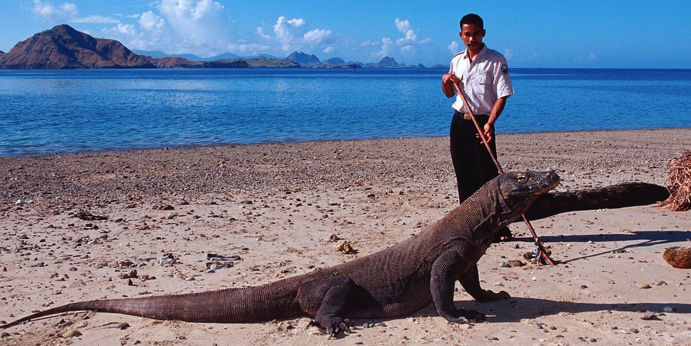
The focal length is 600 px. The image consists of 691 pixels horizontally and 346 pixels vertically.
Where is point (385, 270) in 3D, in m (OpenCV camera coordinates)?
(0.36, 0.87, 5.34)

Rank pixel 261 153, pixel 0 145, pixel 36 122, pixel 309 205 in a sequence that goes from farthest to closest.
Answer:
pixel 36 122 > pixel 0 145 > pixel 261 153 > pixel 309 205

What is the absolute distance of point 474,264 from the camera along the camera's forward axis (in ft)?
17.7

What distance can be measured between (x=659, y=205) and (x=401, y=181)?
5.18 metres

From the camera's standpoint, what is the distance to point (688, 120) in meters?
35.1

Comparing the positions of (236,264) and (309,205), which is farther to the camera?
(309,205)

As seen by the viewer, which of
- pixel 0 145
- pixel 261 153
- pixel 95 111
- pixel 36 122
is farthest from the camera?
pixel 95 111

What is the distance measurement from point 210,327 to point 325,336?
41.0 inches

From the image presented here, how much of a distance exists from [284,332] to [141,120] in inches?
1344

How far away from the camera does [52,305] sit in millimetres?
5863

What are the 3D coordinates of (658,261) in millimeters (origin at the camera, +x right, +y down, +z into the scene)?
(3532, 999, 6754)

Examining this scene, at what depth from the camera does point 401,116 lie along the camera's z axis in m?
38.9

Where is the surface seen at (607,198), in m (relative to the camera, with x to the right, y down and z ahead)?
(3.93, 0.38, 8.98)

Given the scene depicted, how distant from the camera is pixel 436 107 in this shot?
1901 inches

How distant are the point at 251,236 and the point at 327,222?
1303 millimetres

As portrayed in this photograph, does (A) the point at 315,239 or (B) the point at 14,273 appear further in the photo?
(A) the point at 315,239

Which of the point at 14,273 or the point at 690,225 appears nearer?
the point at 14,273

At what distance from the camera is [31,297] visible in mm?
6086

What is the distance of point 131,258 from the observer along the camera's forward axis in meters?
7.43

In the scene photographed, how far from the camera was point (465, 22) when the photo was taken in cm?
690

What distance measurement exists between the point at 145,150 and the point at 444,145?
11.1 m

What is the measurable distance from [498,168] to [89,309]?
4.31m

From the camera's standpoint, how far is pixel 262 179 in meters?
13.5
